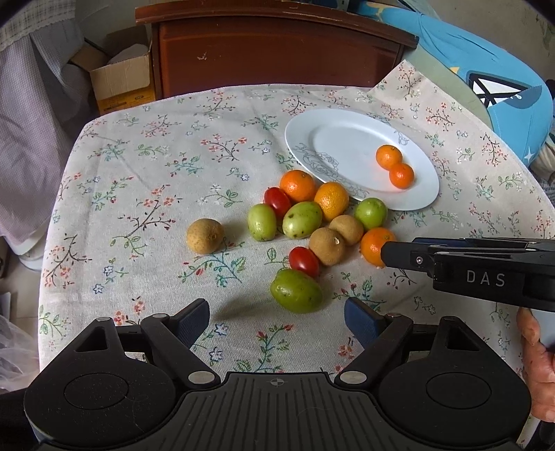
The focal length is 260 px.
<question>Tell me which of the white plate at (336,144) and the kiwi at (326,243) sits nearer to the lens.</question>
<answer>The kiwi</answer>
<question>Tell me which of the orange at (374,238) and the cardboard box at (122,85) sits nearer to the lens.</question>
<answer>The orange</answer>
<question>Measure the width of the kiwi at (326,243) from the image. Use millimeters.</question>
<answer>~29 millimeters</answer>
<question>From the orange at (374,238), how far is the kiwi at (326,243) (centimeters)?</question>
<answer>~4.4 centimeters</answer>
